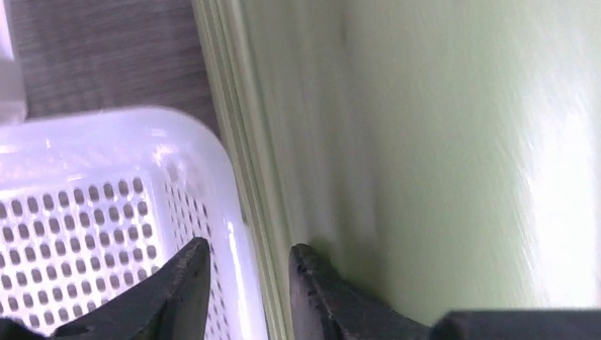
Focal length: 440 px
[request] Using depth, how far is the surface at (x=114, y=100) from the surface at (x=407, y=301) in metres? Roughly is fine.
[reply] About 0.23 m.
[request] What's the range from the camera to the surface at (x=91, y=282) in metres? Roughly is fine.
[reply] About 0.28 m.
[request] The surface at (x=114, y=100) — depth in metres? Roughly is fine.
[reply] About 0.27 m.
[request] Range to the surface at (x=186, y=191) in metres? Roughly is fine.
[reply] About 0.25 m.
